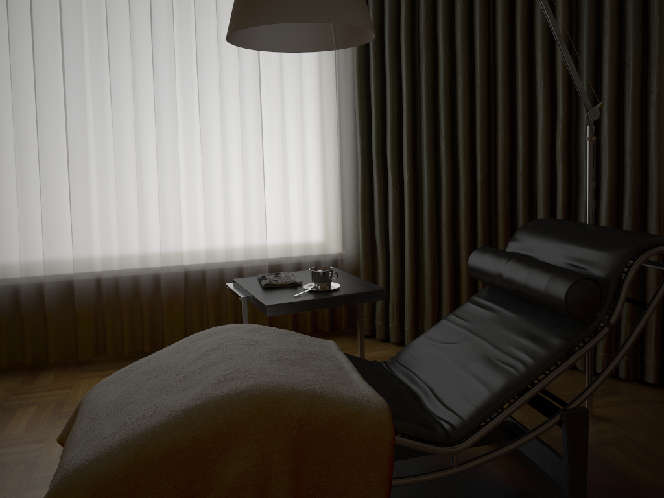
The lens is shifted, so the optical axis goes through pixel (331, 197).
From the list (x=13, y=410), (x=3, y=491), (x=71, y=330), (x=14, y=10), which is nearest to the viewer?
(x=3, y=491)

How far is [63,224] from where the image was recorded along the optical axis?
9.64 ft

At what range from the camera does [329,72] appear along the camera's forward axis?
3240 mm

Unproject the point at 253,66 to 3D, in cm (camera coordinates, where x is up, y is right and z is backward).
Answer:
(71, -42, -311)

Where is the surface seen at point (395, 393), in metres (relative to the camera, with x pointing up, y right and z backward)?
(-0.58, 0.19, -1.71)

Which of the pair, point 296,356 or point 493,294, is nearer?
point 296,356

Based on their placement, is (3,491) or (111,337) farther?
(111,337)

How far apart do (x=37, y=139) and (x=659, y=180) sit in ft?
9.52

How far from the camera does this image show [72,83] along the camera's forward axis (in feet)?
9.42

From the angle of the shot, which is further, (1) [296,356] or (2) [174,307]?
(2) [174,307]

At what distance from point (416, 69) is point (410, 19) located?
260mm

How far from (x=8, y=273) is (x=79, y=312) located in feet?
1.29

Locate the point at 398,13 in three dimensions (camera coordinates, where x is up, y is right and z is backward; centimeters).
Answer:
(98, 35, -304)

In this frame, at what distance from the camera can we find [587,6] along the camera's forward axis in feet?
8.41

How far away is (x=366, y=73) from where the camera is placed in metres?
3.16

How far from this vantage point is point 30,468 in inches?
78.6

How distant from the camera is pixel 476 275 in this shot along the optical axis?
207 centimetres

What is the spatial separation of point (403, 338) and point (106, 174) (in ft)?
5.94

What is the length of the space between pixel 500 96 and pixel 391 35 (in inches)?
25.8

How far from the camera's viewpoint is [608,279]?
5.33 feet

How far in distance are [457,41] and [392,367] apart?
169 centimetres

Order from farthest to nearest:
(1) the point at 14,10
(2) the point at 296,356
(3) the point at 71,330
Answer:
(3) the point at 71,330 → (1) the point at 14,10 → (2) the point at 296,356

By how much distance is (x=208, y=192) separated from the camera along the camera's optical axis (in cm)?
308
